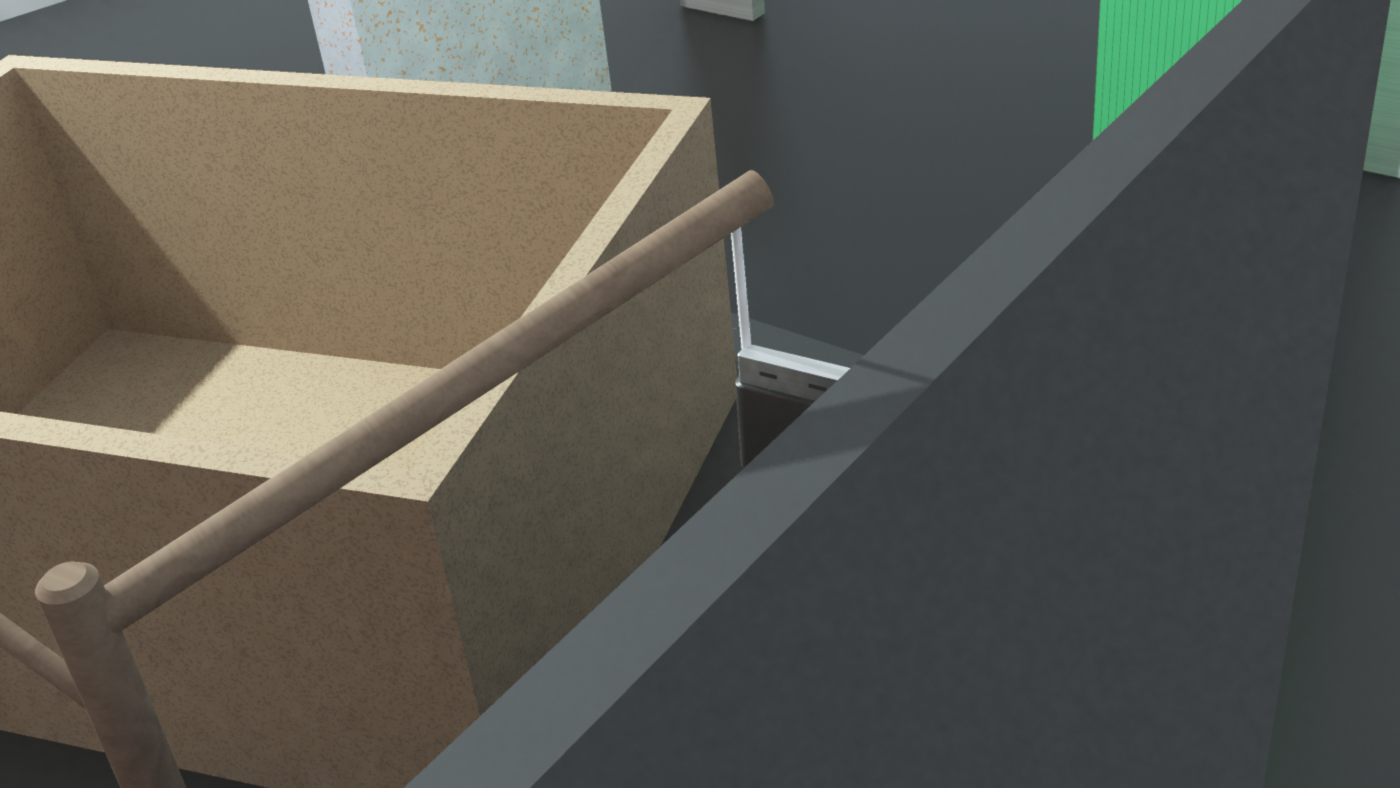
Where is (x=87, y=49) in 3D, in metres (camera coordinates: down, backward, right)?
(-0.670, -3.183, -1.191)

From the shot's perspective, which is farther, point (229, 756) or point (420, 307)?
point (420, 307)

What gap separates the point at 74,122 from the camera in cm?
87.9

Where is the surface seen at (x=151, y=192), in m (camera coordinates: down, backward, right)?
(-0.110, -0.891, -0.299)

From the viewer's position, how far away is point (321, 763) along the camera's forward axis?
25.39 inches

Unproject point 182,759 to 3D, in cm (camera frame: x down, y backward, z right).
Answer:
(15.1, -67.6, -21.4)

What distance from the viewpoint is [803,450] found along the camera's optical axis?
14.59 inches

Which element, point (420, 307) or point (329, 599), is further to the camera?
point (420, 307)

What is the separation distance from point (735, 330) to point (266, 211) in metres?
0.26

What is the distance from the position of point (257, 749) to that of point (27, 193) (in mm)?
393

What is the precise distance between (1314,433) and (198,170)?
22.67 inches

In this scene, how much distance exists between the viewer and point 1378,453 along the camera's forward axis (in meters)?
1.85

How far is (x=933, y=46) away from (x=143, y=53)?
1.50m

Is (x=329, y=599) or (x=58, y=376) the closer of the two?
(x=329, y=599)

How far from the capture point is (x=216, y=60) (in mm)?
3079

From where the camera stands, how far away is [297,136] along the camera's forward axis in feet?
2.74

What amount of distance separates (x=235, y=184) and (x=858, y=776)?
57.1cm

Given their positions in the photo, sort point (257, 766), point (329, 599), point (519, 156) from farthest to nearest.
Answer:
point (519, 156) → point (257, 766) → point (329, 599)

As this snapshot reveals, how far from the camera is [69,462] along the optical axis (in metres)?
0.58

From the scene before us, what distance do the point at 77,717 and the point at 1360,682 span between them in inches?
50.09

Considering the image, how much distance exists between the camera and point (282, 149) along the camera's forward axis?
844 mm

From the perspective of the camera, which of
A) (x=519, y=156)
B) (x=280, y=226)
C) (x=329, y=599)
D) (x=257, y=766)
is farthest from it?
(x=280, y=226)

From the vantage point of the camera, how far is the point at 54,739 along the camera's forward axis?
699 millimetres
